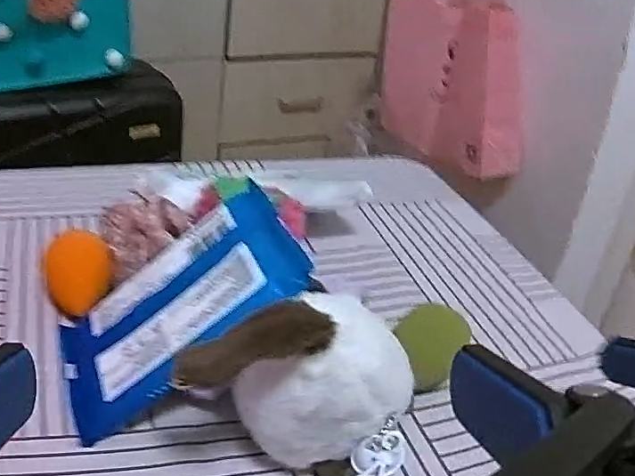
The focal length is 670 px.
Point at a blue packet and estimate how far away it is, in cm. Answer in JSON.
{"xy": [184, 300], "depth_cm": 29.8}
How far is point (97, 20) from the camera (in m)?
1.00
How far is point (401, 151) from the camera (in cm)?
131.4
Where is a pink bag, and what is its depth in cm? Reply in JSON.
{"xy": [456, 91], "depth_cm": 103.0}
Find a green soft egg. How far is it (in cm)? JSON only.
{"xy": [434, 344], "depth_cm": 31.8}
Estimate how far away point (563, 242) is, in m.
0.91
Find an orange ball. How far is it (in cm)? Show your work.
Location: (77, 269)
Edges: (48, 298), (105, 241)
Size in pixels = √((105 − 48)² + (298 − 241)²) = 81 px
Physical size ≈ 4.5 cm
Distance = focal length × physical size / size in pixels = 670 × 4.5 / 81 = 37.2 cm
